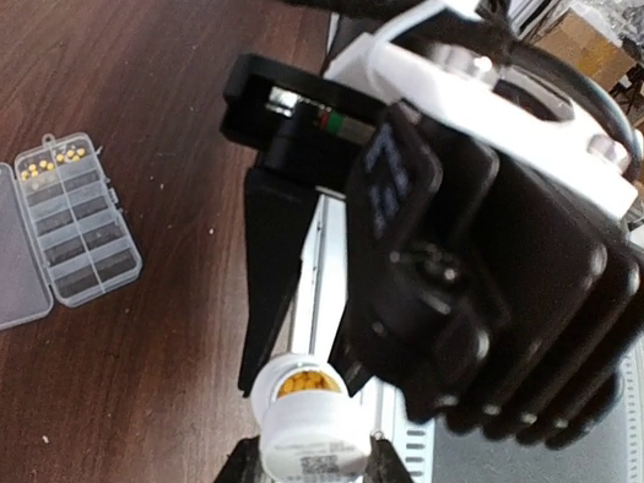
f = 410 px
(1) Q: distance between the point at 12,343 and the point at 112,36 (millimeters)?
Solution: About 313 mm apart.
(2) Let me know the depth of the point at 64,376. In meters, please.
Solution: Depth: 0.224 m.
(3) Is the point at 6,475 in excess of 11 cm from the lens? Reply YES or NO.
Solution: YES
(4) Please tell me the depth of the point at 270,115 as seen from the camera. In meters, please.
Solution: About 0.109 m.
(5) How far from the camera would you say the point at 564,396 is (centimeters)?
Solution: Estimated at 3.4 cm.
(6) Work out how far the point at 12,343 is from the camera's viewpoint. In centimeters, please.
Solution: I'd estimate 21.7 cm.
